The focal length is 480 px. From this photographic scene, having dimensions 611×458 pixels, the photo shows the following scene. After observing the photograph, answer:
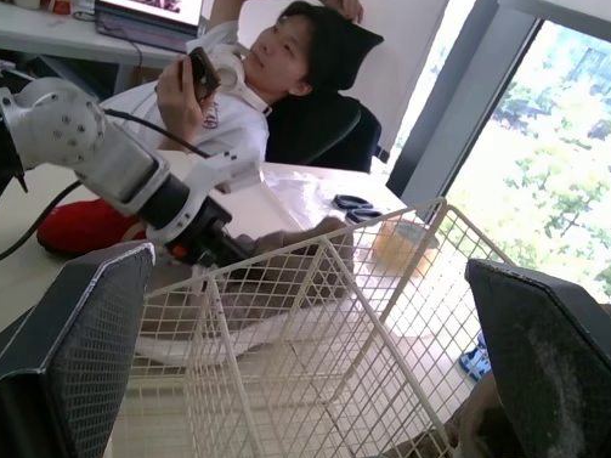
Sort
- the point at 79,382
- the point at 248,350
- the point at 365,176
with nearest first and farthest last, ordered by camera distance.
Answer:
the point at 79,382, the point at 248,350, the point at 365,176

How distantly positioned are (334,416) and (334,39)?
0.753 m

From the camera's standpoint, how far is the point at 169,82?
670 millimetres

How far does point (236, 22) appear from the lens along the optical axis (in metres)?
0.976

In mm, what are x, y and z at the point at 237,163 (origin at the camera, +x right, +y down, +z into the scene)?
(-71, -68, 490)

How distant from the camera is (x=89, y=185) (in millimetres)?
366

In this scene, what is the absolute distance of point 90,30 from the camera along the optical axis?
1046 millimetres

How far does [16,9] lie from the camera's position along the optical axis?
1.029 meters

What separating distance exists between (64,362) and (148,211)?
0.346 meters

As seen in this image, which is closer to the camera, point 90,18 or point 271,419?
point 271,419

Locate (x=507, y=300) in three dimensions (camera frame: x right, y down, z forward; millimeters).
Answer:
(37, 13, 88)

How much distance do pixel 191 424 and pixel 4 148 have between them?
247 mm

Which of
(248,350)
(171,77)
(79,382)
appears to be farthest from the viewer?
(171,77)

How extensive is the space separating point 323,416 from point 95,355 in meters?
0.372

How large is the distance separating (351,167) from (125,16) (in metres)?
0.704

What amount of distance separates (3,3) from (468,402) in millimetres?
1270

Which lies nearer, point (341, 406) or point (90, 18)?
point (341, 406)

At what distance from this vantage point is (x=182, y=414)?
370 mm

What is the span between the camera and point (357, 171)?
961mm

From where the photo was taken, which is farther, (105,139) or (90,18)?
(90,18)

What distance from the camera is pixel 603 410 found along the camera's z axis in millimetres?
64

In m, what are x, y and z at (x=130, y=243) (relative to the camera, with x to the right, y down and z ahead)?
(-0.037, 0.003, 0.097)

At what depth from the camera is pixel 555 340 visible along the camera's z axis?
73 millimetres
